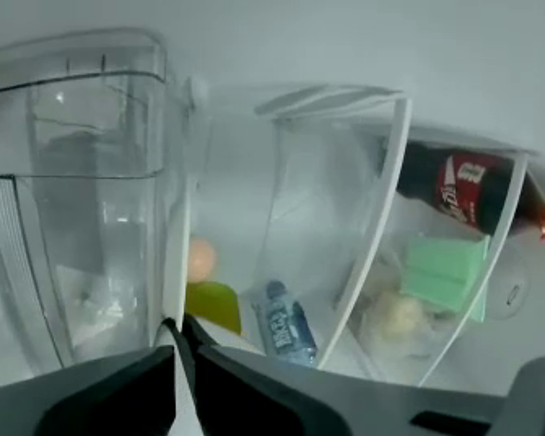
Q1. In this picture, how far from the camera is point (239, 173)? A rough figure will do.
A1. about 0.45 meters

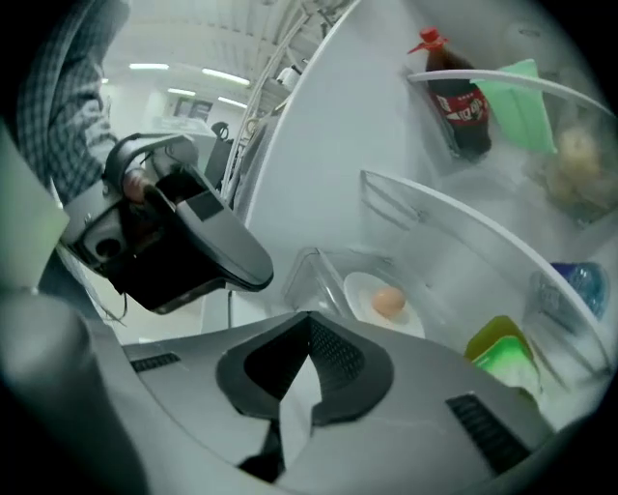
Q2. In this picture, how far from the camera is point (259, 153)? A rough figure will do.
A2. about 0.56 meters

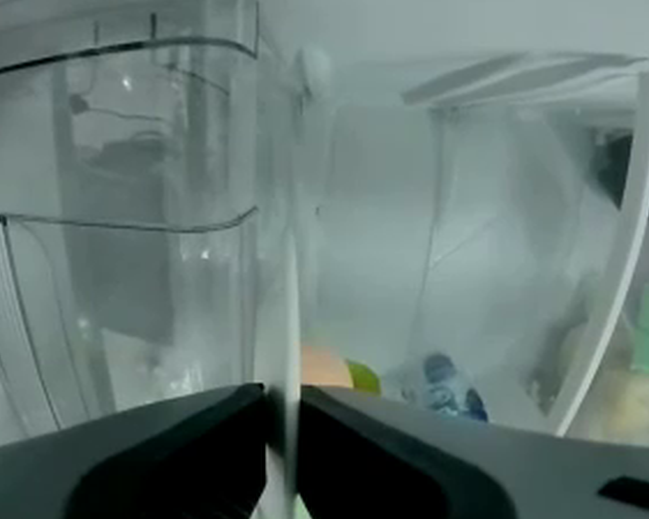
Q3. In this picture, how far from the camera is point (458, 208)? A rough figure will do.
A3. about 0.42 meters

